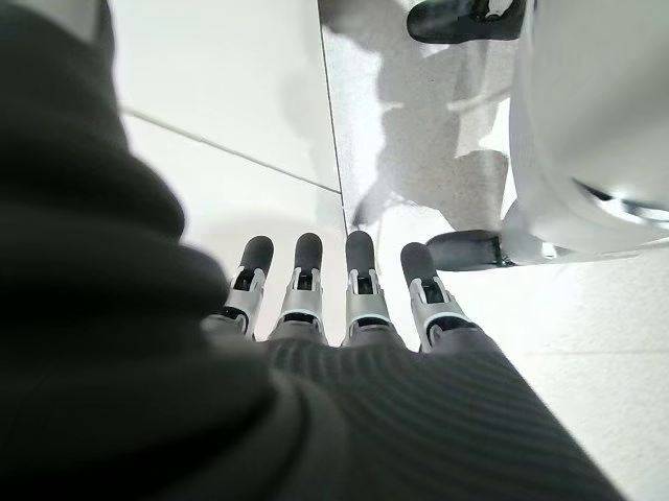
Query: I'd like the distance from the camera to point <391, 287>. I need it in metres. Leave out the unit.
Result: 0.557
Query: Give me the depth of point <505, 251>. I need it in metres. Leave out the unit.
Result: 0.400
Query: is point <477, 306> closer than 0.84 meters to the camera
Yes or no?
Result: Yes.
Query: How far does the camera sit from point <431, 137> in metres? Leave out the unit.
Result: 0.504
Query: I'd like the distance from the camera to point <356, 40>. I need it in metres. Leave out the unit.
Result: 0.535
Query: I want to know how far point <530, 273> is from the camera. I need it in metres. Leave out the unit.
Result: 0.468
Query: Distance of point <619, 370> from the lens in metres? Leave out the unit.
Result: 0.427
